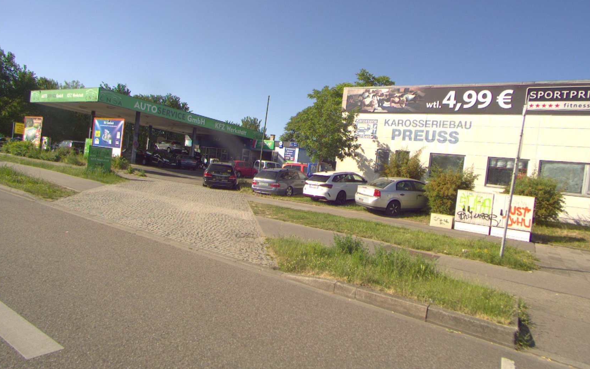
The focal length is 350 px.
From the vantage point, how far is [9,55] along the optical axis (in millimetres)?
51621

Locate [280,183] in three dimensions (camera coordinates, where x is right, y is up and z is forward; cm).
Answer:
(-72, 7, 1743)

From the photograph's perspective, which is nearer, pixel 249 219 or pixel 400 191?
pixel 249 219

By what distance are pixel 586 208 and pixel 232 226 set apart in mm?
14862

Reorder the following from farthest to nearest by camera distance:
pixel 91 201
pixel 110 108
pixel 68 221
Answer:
pixel 110 108, pixel 91 201, pixel 68 221

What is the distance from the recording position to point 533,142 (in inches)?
606

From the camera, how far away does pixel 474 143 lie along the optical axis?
16.7 m

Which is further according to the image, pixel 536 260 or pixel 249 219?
pixel 249 219

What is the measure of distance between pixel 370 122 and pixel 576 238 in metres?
11.1

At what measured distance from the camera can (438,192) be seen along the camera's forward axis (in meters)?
13.5

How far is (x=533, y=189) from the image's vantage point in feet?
43.1

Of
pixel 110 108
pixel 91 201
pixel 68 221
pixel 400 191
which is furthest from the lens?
pixel 110 108

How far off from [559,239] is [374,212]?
250 inches

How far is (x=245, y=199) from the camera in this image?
1569 centimetres

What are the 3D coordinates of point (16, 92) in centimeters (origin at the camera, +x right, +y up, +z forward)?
(-3885, 1238, 5038)

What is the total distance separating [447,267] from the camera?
22.2 ft

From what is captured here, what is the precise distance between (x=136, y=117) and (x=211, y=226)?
2802cm

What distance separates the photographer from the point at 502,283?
632cm

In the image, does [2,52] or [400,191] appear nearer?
[400,191]

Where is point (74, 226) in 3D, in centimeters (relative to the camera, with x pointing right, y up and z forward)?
(-486, -88, 787)

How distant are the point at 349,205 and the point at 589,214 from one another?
10.1m

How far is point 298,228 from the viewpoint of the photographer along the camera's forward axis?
986cm

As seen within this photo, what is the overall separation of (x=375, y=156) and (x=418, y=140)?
2.51 metres
